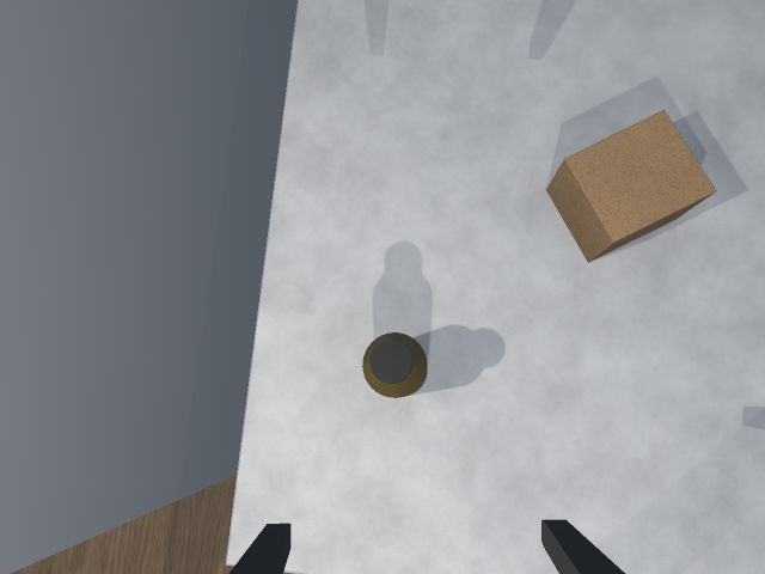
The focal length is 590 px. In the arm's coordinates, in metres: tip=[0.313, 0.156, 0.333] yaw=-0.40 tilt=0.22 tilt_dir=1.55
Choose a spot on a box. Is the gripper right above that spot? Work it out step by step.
Box: pixel (628, 185)
Where the gripper would land: (424, 433)
Offset right in the picture ~ 0.176 m
Offset up in the picture ~ 0.209 m
Picture right, in the arm's axes = (cos(yaw), sin(yaw)) = (cos(-0.40), sin(-0.40)) = (0.921, -0.389)
Picture up, in the arm's axes = (-sin(yaw), cos(yaw)) = (0.389, 0.921)
Move = offset right * picture right + offset up * picture up = 0.176 * (0.921, -0.389) + 0.209 * (0.389, 0.921) = (0.243, 0.124) m
Goal = tip + move = (0.313, 0.156) + (0.243, 0.124) = (0.556, 0.280) m
Distance to move = sqrt(0.243**2 + 0.124**2) = 0.273 m
Lined up (within 0.02 m)? 0.273 >= 0.02, so no
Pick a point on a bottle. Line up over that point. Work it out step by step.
Bottle: pixel (395, 365)
Where the gripper would land: (424, 433)
Offset right in the picture ~ -0.019 m
Offset up in the picture ~ 0.057 m
Picture right, in the arm's axes = (cos(yaw), sin(yaw)) = (cos(-0.40), sin(-0.40)) = (0.921, -0.389)
Picture up, in the arm's axes = (-sin(yaw), cos(yaw)) = (0.389, 0.921)
Move = offset right * picture right + offset up * picture up = -0.019 * (0.921, -0.389) + 0.057 * (0.389, 0.921) = (0.005, 0.060) m
Goal = tip + move = (0.313, 0.156) + (0.005, 0.060) = (0.318, 0.216) m
Distance to move = sqrt(0.005**2 + 0.060**2) = 0.060 m
Lined up to begin with (within 0.02 m)? 0.060 >= 0.02, so no
